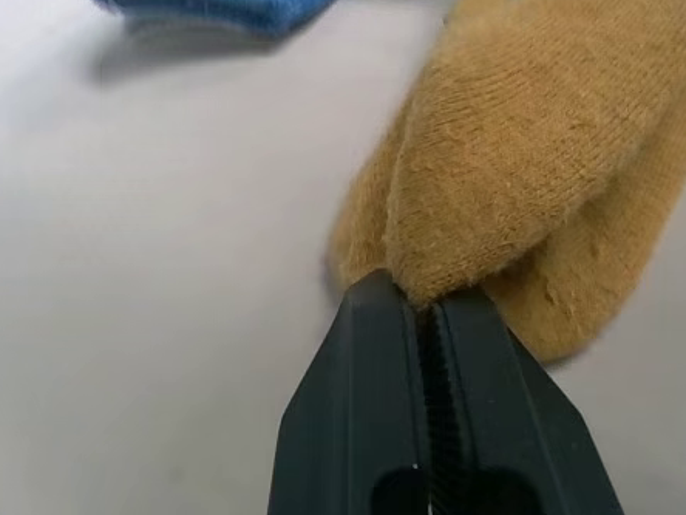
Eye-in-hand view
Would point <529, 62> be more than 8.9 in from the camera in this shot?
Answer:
no
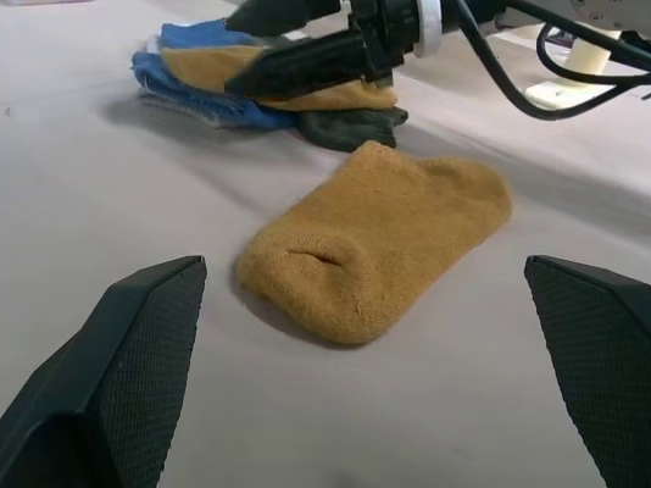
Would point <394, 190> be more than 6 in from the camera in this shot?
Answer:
yes
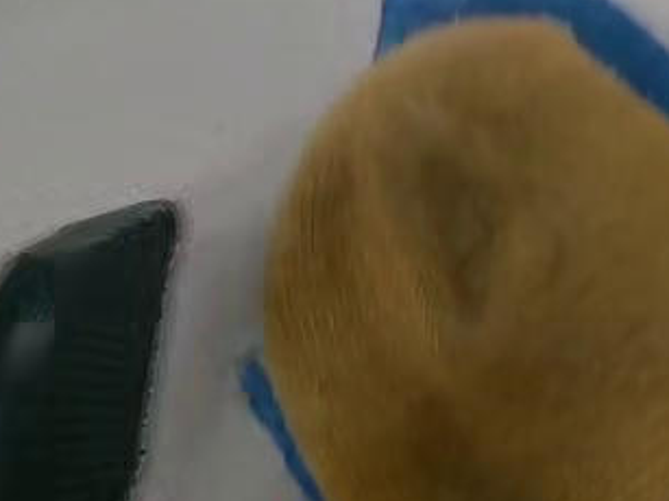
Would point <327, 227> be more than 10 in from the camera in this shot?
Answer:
no
